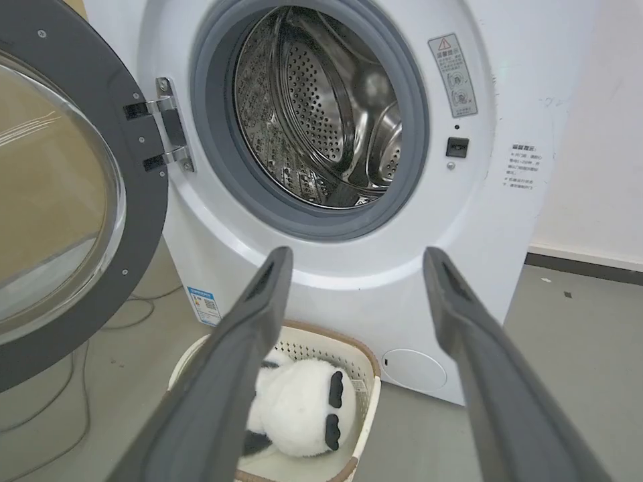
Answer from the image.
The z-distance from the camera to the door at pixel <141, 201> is 0.492 meters.
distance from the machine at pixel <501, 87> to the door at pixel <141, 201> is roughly 0.479 meters
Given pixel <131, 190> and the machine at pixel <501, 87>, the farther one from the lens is pixel <131, 190>.
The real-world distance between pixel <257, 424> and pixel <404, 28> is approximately 0.563 meters.
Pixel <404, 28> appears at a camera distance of 0.317 meters.
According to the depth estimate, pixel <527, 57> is 0.270 meters from the camera.
